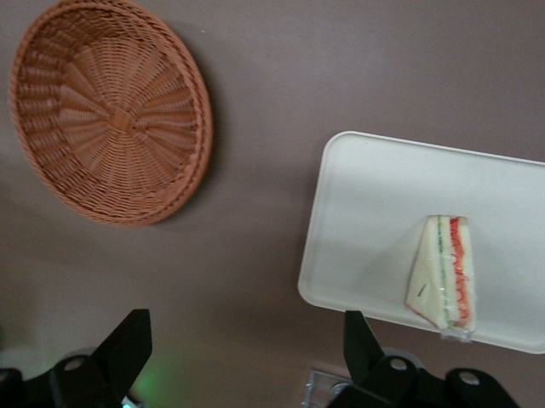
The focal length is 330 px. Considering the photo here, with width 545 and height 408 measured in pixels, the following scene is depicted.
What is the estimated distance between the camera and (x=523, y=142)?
15.77 inches

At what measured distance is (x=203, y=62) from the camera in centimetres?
43.9

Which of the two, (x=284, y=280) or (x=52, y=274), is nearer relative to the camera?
(x=284, y=280)

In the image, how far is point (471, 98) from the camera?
397mm

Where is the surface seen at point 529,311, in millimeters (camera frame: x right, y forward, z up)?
(355, 459, -144)

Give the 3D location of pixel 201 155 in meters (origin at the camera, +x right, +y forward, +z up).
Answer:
(-0.094, 0.424, 0.068)

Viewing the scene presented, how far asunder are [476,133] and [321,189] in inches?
8.02

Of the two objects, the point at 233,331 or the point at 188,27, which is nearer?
the point at 188,27

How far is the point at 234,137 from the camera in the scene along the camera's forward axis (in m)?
0.461

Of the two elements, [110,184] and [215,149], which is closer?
[215,149]

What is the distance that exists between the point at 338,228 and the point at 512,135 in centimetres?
24.2

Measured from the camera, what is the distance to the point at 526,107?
389mm

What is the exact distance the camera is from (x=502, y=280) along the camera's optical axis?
0.453m

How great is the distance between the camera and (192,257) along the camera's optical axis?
533 mm

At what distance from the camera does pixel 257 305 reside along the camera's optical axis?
537 millimetres

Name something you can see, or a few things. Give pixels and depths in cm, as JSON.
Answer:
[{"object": "basket", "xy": [111, 111], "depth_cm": 46.7}, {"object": "tray", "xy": [366, 213], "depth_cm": 46.0}, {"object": "sandwich", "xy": [444, 274], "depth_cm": 40.4}]

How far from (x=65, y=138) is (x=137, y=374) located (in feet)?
1.578

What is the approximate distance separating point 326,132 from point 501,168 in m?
0.224
